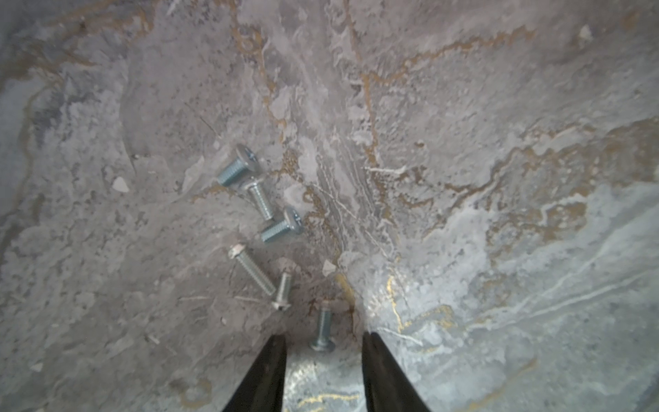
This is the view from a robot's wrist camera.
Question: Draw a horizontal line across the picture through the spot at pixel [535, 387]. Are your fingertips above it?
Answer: Yes.

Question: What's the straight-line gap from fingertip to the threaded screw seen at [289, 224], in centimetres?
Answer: 4.9

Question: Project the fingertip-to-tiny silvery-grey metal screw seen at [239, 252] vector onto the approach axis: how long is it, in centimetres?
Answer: 0.6

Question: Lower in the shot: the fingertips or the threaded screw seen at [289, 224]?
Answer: The fingertips.

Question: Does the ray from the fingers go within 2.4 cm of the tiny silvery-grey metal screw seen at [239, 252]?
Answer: No.

